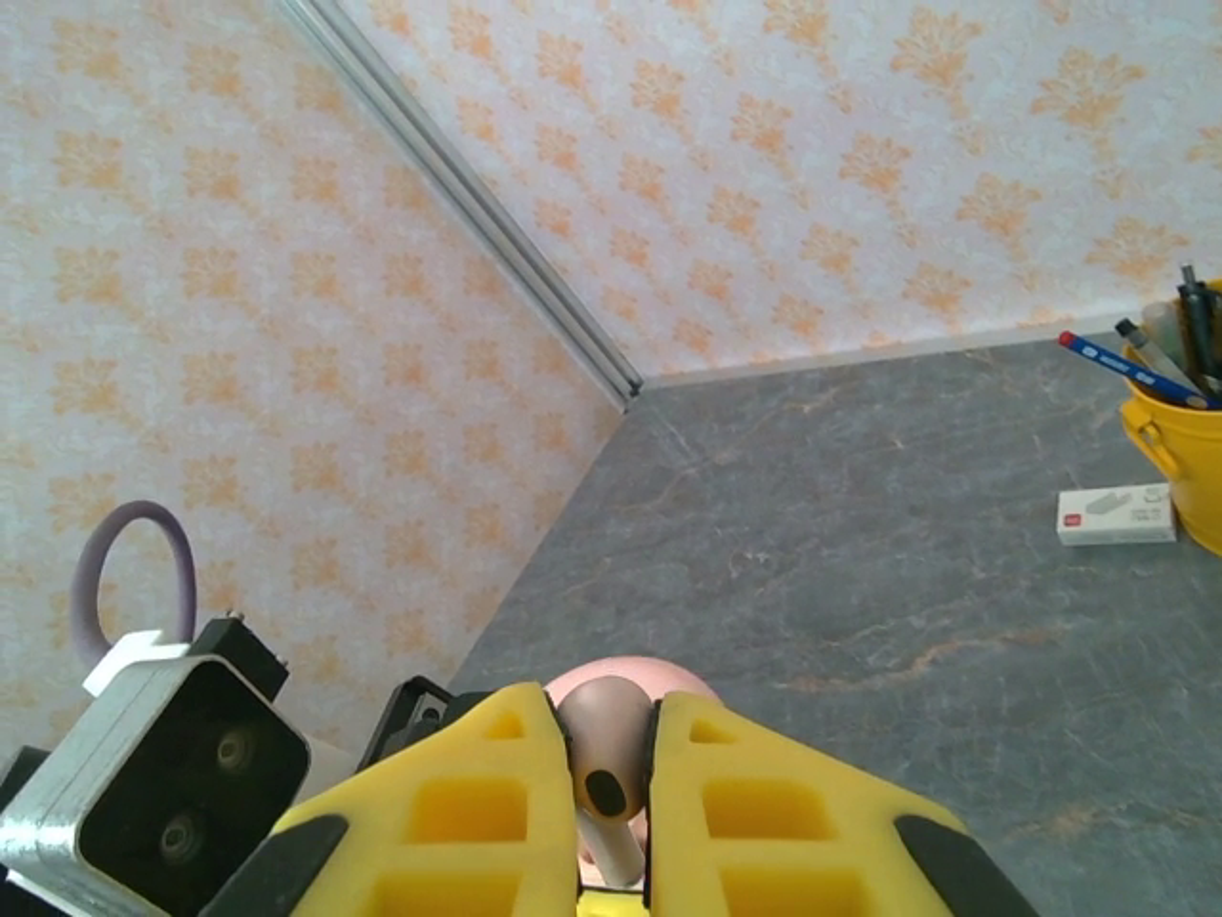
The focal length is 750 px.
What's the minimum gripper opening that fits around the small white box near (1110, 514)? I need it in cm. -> 3.2cm.
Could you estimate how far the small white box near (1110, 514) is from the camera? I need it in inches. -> 16.4in.
